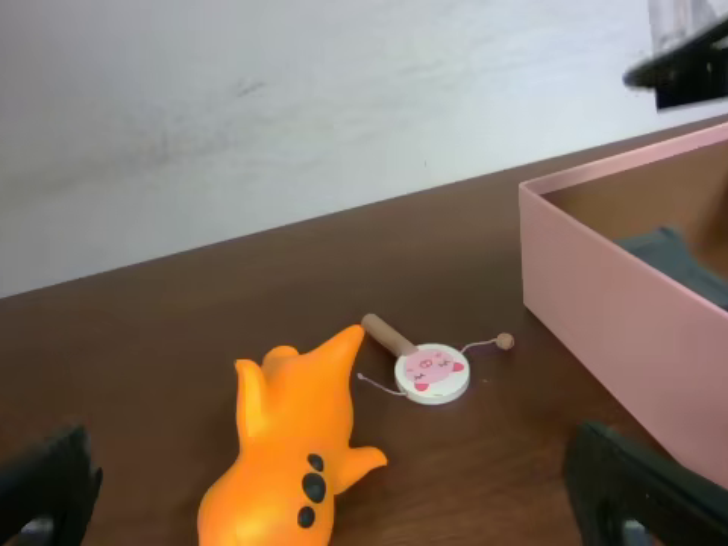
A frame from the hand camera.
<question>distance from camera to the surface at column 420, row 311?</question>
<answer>That's 0.408 m.</answer>
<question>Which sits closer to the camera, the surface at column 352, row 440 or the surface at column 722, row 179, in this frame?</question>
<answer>It's the surface at column 352, row 440.</answer>
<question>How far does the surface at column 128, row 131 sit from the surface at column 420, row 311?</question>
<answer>Approximately 0.397 m.</answer>
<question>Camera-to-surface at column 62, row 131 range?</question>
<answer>Close to 0.538 m.</answer>
